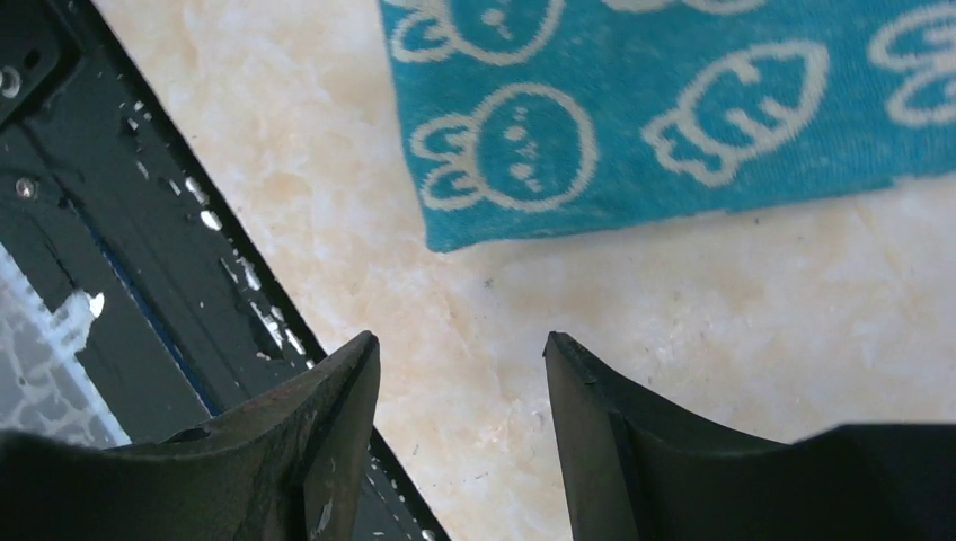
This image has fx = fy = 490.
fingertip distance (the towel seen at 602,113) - 0.093 m
